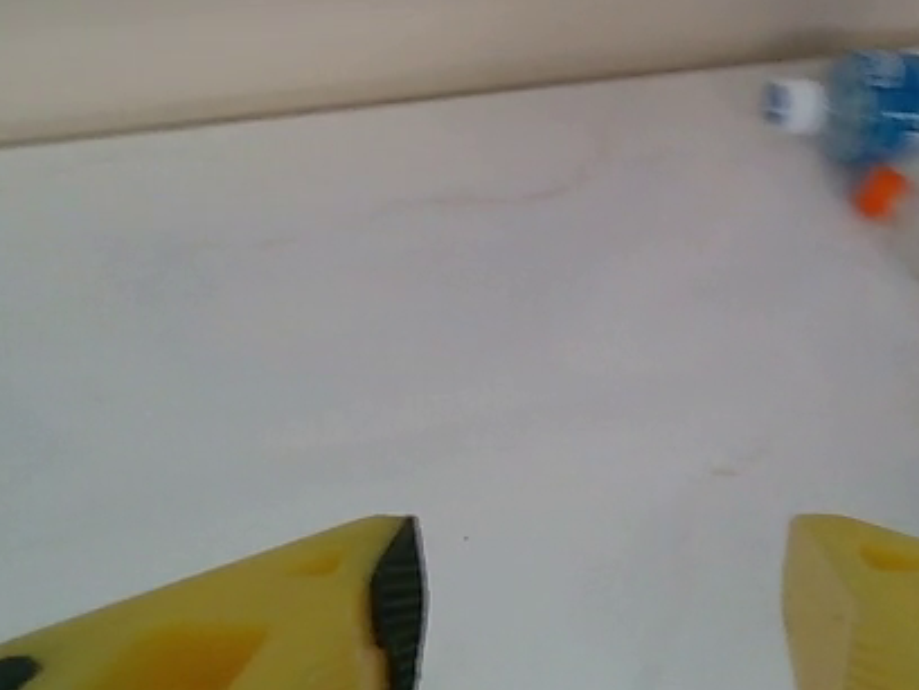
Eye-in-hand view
my fingertips and the orange cap at (884,186), less than 600mm apart?
Yes.

The white cap at (793,104): nearer than 260mm to the end effector's fingertips?
No.

